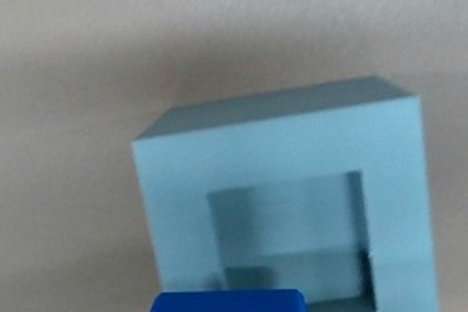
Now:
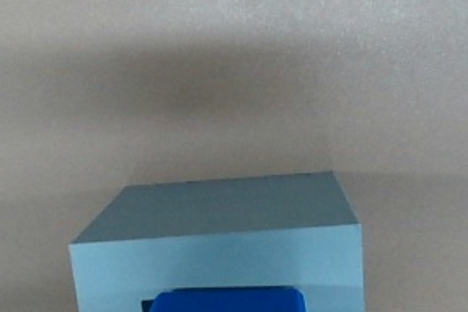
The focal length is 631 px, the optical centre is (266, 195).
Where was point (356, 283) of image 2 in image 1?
[417, 161]
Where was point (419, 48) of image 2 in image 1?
out of view
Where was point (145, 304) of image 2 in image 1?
[210, 198]
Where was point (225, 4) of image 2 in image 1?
out of view
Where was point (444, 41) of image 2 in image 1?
out of view
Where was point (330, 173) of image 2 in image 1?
[373, 78]
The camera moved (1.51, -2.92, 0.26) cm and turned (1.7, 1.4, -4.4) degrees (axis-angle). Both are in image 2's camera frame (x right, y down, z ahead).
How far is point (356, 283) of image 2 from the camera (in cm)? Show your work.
Match in image 1: (417, 161)
Lens distortion: small
Corrected for the turn = (417, 161) rotated by (-1.7, -1.4, 4.4) degrees = (402, 191)
Disparity in y = 191 − 283 = -92 px
Pixels from centre = 191 − 195 = -4 px
Depth = (focal length × move down − pixels from centre × move ahead) ÷ disparity = (631 × (-2.92) − (-4) × 0.26) ÷ (-92) = (-1842.52 − (-1.04)) ÷ (-92) = -1841.48 ÷ (-92) = 20.0 cm
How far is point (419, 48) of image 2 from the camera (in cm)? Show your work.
Match in image 1: out of view, so can't triangulate
Estimated depth ≈ 25.8 cm
